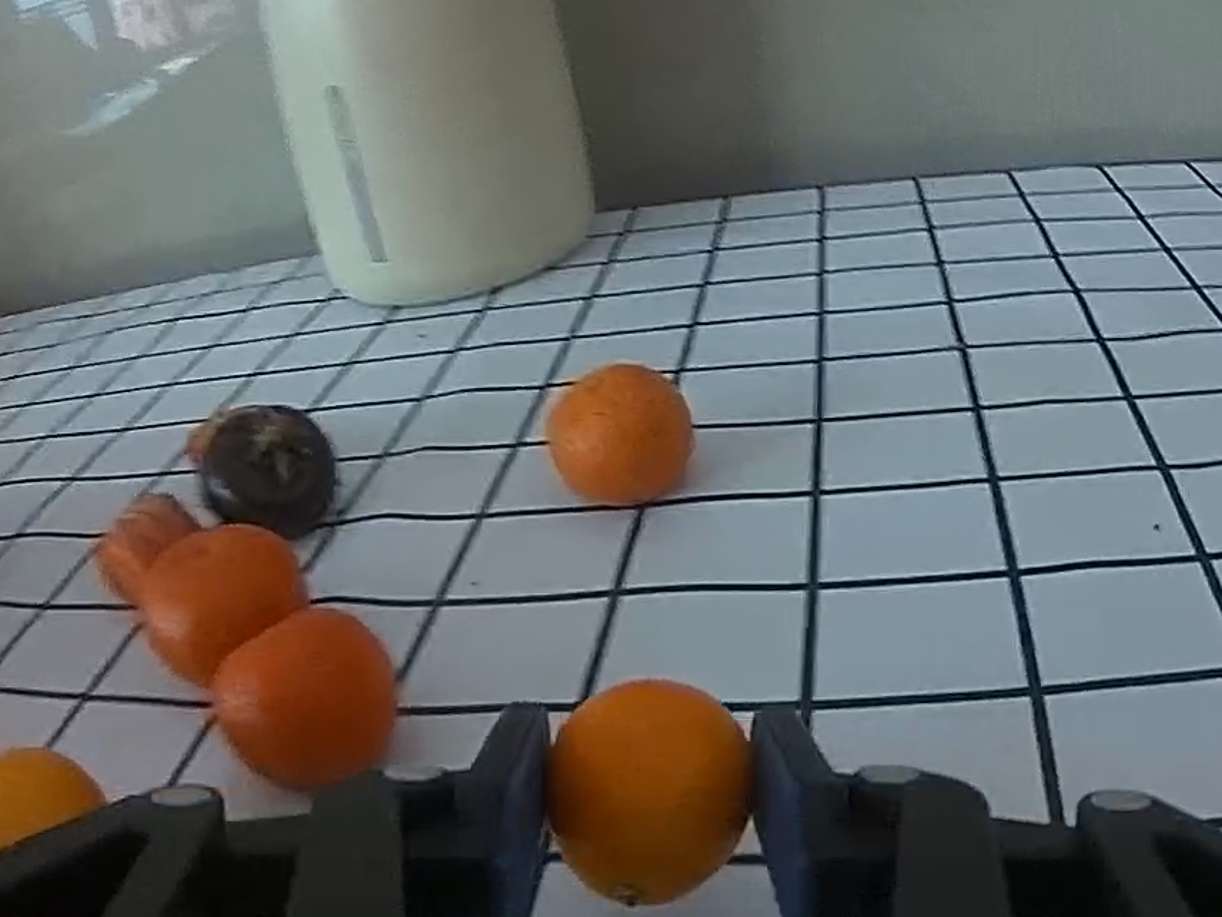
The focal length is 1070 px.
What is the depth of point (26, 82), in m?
0.57
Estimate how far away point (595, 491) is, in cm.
28.0
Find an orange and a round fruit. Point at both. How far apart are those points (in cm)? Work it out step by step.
Orange: at (648, 767), depth: about 12.0 cm
Round fruit: at (307, 696), depth: about 19.7 cm
Difference in the image plane: about 6.7 cm
Depth difference = 19.7 - 12.0 = 7.7 cm
Distance = sqrt(difference in the image plane^2 + depth difference^2) = sqrt(6.7^2 + 7.7^2) = 10.2 cm
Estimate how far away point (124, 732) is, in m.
0.24
